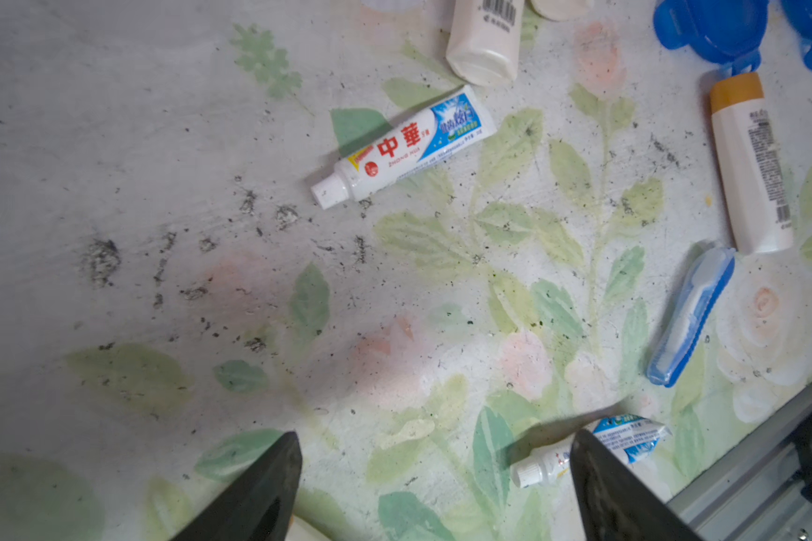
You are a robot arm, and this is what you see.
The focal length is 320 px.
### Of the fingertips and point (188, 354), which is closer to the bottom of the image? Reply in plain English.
The fingertips are closer to the bottom edge than point (188, 354).

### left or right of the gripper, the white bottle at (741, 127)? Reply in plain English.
Right, judging by the image.

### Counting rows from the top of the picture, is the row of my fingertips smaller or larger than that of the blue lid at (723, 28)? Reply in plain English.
The row number is larger for the fingertips.

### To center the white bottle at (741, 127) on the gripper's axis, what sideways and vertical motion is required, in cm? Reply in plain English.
The gripper should go 20.9cm to the right and 7.3cm up.

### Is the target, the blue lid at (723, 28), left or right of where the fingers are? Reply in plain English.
My answer: right.

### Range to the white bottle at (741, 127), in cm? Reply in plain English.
The depth is 21.7cm.

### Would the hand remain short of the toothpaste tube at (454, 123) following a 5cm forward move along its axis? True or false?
true

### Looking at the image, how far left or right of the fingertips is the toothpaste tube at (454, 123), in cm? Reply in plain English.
It comes to 0.8cm to the right.

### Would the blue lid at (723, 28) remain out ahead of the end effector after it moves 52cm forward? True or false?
false

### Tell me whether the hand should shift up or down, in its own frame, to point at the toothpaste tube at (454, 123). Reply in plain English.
Shift up.

